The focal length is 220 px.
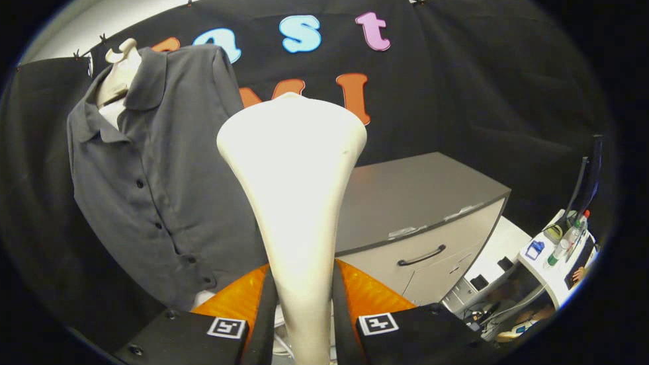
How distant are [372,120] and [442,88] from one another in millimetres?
612

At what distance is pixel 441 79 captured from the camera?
113.6 centimetres

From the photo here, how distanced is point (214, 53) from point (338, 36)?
0.902m

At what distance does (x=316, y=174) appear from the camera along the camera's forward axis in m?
0.120

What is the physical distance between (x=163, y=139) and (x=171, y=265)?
1.098ft

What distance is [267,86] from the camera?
91.0 cm

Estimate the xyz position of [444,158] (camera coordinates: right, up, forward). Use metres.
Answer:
(0.393, 0.086, 0.627)

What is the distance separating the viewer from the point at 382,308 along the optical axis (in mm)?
85

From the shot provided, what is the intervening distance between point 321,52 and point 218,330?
3.871 ft

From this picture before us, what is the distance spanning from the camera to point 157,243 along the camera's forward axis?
0.352 meters

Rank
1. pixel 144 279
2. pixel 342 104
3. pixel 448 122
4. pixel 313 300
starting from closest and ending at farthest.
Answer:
1. pixel 313 300
2. pixel 144 279
3. pixel 342 104
4. pixel 448 122

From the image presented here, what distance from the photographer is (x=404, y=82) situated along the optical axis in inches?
43.93

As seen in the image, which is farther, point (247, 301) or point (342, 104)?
point (342, 104)

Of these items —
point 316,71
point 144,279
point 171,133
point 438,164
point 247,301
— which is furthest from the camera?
point 316,71

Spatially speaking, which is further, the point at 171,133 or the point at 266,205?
the point at 171,133

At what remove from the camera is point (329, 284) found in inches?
4.87

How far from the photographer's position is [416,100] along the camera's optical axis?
1184 mm

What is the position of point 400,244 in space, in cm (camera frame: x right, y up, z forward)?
(15.1, -13.8, 39.1)

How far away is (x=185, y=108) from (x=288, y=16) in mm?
936

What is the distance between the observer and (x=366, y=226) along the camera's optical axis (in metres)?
0.398

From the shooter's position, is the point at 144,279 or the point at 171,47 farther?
the point at 171,47

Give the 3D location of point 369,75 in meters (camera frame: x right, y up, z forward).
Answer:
(0.263, 0.670, 1.037)

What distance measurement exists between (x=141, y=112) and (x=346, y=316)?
1.418 feet
